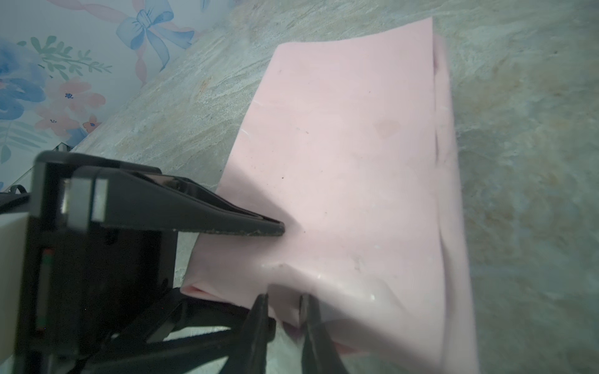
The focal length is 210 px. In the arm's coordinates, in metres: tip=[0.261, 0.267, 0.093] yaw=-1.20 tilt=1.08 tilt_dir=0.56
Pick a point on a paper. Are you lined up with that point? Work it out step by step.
Paper: at (342, 164)
Where the gripper would land if it went straight down: (285, 307)
Offset right in the picture ≈ 0.038 m
Offset up in the picture ≈ 0.068 m
Picture right, in the arm's axes = (cos(yaw), sin(yaw)) = (cos(-1.20), sin(-1.20)) = (0.362, -0.932)
Picture up, in the arm's axes = (-sin(yaw), cos(yaw)) = (0.932, 0.362)
Move = offset right · picture right + offset up · picture up = 0.038 · (0.362, -0.932) + 0.068 · (0.932, 0.362) = (0.077, -0.011) m
Target = tip + move = (0.261, 0.267) + (0.077, -0.011) = (0.338, 0.256) m
Distance to move = √(0.077² + (-0.011)²) = 0.078 m
Lined up (within 0.02 m)? 0.078 ≥ 0.02, so no
